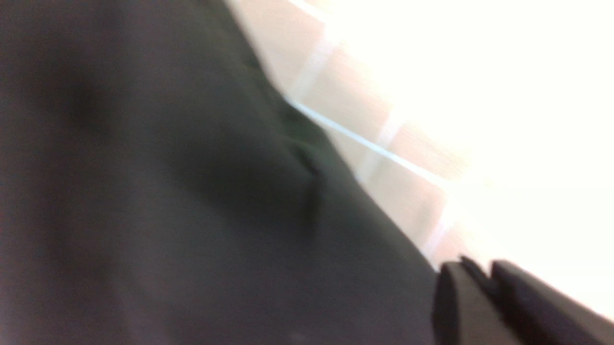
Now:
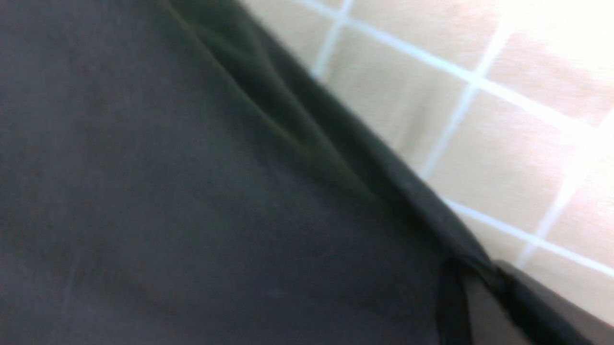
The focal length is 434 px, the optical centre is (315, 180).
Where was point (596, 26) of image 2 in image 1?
[539, 166]
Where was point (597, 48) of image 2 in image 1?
[540, 179]
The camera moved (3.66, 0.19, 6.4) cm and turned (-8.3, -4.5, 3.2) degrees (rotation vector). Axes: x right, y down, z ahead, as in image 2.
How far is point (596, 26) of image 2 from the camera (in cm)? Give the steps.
Match in image 1: (539, 166)
Lens distortion: small
Without the rotation = (539, 166) rotated by (8.3, 4.5, -3.2) degrees = (586, 86)
Parallax in y = 86 - 26 = 60 px
Pixels from centre = 86 - 180 = -94 px
Depth = (focal length * move down - pixels from centre * move ahead) / parallax = (434 * 0.19 - (-94) * 6.4) / 60 = (82.46 - (-601.6)) / 60 = 684.06 / 60 = 11.4 cm
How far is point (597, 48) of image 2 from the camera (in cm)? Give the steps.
Match in image 1: (540, 179)
Lens distortion: small
Without the rotation = (540, 179) rotated by (8.3, 4.5, -3.2) degrees = (586, 100)
Parallax in y = 100 - 48 = 52 px
Pixels from centre = 100 - 180 = -80 px
Depth = (focal length * move down - pixels from centre * move ahead) / parallax = (434 * 0.19 - (-80) * 6.4) / 52 = (82.46 - (-512)) / 52 = 594.46 / 52 = 11.4 cm
